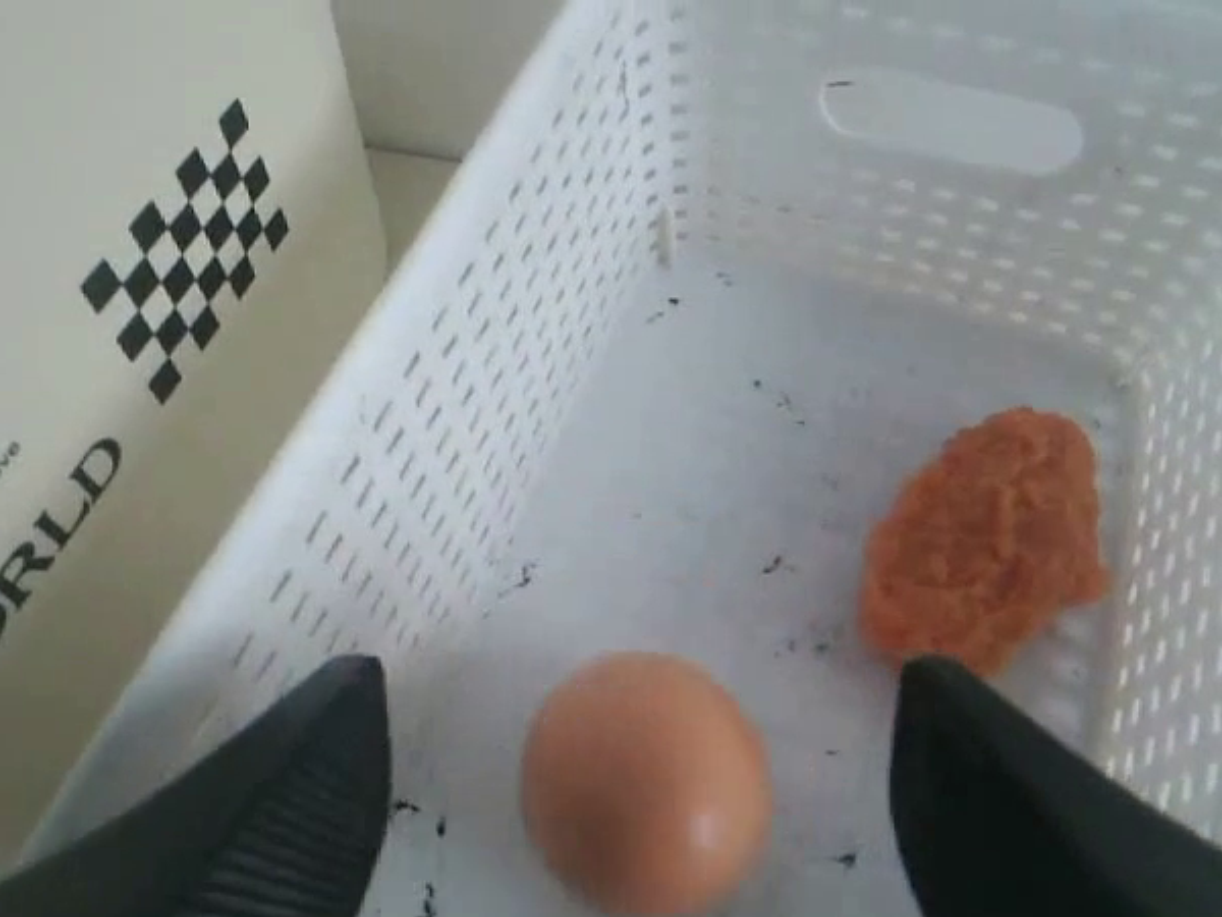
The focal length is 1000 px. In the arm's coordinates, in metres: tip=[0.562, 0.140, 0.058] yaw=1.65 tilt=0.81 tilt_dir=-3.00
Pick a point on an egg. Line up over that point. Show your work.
Egg: pixel (646, 785)
Spot straight below the gripper: (656, 775)
Gap right in the image: about -0.001 m
Gap up in the image: about -0.002 m
Image right, in the arm's axes = (cos(yaw), sin(yaw)) = (cos(1.65), sin(1.65)) = (-0.079, 0.997)
Image up, in the arm's axes = (-sin(yaw), cos(yaw)) = (-0.997, -0.079)
Move = gap right * image right + gap up * image up = -0.001 * (-0.079, 0.997) + (-0.002) * (-0.997, -0.079) = (0.002, -0.001) m
New position = tip + move = (0.562, 0.140) + (0.002, -0.001) = (0.564, 0.139) m
Distance to move = sqrt(0.002^2 + (-0.001)^2) = 0.002 m
Already lined up (within 0.02 m)? 0.002 < 0.02, so yes
